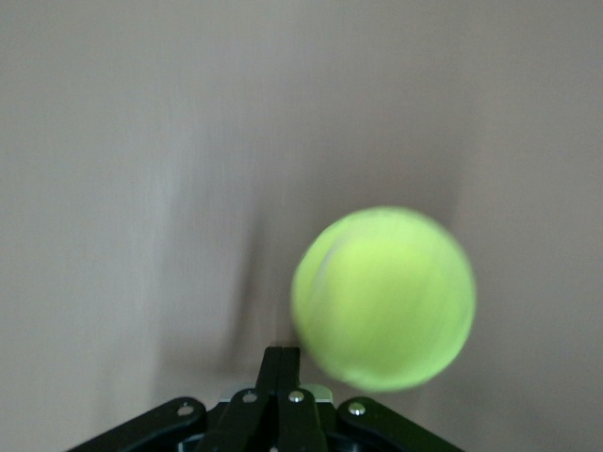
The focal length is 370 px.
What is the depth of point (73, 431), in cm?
15.0
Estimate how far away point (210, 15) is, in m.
0.151
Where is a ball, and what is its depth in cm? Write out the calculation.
Pixel: (383, 286)
Edges: (292, 299), (475, 299)
Size in the image = 475 - 292 = 183 px
Actual size ≈ 7.9 cm
Distance from the camera = focal length * actual size / size in the image = 370 * 7.9 / 183 = 16.0 cm
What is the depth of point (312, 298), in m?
0.150
